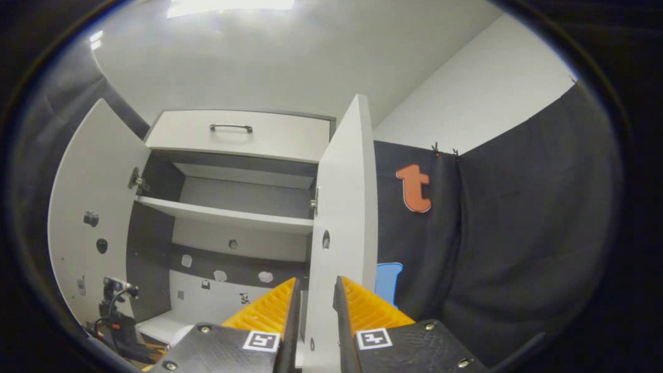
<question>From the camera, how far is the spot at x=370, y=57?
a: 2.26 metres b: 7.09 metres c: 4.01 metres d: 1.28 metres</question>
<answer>d: 1.28 metres</answer>
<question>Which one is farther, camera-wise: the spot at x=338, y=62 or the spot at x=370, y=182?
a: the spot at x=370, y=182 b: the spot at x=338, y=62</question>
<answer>b: the spot at x=338, y=62</answer>
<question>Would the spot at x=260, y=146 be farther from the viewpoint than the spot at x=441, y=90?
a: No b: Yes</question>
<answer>a: No</answer>
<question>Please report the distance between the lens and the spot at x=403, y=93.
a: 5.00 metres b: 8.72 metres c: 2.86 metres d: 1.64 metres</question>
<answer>d: 1.64 metres</answer>
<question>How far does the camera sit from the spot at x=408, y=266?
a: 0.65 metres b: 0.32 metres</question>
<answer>a: 0.65 metres</answer>
